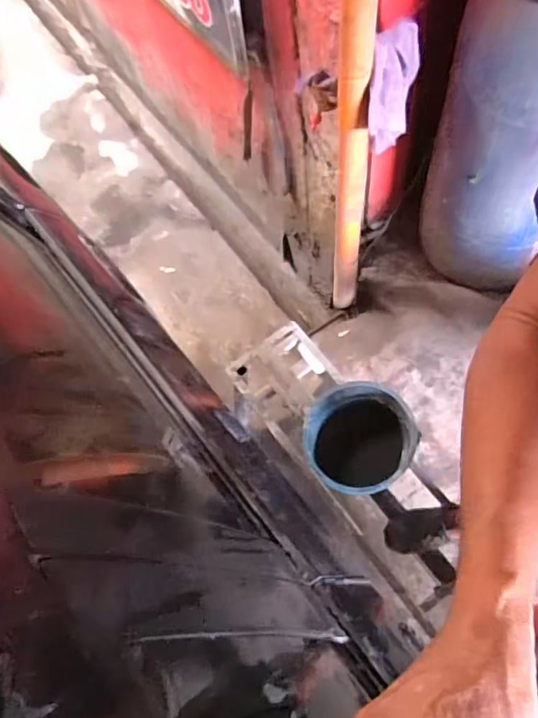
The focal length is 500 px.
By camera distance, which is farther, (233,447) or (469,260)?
(469,260)

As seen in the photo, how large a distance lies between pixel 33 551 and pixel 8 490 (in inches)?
1.97

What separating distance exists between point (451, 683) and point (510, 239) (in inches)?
61.93

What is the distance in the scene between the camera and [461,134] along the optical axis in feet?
4.59

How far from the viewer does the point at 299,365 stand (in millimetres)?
1763

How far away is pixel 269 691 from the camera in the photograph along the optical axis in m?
0.38

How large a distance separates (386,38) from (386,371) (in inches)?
36.35

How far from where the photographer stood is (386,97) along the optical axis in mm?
1328

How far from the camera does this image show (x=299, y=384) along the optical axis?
143.8 cm

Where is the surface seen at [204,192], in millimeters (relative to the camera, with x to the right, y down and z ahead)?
(-304, -819, 2790)

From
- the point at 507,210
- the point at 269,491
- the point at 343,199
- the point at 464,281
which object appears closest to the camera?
the point at 269,491

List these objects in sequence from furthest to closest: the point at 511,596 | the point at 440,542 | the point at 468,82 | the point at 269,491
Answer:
the point at 468,82, the point at 440,542, the point at 269,491, the point at 511,596

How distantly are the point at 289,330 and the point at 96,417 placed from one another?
65.8 centimetres

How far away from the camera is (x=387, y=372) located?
5.633ft

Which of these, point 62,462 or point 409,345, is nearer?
point 62,462

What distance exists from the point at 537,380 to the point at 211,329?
1777 millimetres

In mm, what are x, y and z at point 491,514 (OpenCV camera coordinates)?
(127, 90, 264)

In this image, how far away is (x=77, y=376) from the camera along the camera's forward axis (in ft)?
5.36

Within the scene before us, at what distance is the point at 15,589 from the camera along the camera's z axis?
11.40 inches

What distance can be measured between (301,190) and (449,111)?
71.2cm

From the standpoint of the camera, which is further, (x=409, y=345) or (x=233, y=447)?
(x=409, y=345)

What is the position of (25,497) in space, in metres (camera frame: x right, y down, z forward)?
(-0.164, 0.099, 0.356)

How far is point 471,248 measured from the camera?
5.291 feet
